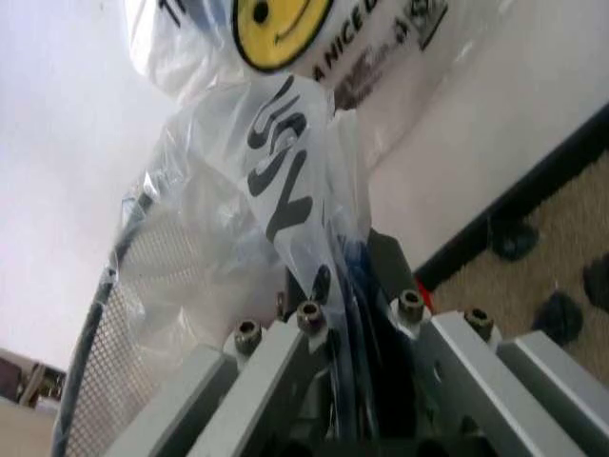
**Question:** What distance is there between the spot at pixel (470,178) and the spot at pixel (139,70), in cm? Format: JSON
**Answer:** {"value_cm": 42.7}

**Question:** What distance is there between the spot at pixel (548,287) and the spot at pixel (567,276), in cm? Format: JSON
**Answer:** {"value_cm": 2.2}

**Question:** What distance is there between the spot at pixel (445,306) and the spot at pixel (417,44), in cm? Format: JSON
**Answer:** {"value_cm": 31.6}

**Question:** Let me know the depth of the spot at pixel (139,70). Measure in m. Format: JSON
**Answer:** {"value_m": 0.344}

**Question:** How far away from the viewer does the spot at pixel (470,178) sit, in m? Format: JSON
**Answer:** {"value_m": 0.421}

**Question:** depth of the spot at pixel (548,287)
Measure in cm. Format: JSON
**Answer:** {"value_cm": 39.5}

